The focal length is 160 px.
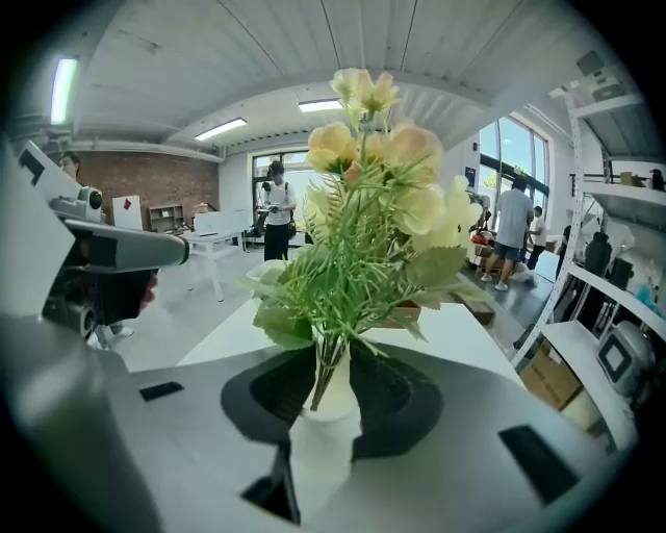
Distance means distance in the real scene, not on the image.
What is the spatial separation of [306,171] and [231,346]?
412.3 cm

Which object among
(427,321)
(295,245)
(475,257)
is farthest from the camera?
(295,245)

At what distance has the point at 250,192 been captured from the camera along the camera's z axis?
145.88 inches

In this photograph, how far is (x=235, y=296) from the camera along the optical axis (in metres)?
1.839

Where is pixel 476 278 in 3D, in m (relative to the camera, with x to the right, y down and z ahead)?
(2.099, 0.210, 1.821)

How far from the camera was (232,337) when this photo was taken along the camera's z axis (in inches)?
13.25

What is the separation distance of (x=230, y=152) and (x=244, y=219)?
340.8cm

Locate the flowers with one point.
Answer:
(374, 156)

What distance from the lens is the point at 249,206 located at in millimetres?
3843

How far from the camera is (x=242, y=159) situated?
3.429 m

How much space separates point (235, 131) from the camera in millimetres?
2532

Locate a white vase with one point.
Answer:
[334, 398]

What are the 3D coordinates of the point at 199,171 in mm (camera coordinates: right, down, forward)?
(-3448, -2408, 2978)

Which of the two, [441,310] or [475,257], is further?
[475,257]

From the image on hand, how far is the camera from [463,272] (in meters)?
2.063

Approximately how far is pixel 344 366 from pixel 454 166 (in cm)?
419.2

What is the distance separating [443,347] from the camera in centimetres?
33.0

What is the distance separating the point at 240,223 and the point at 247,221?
82 millimetres
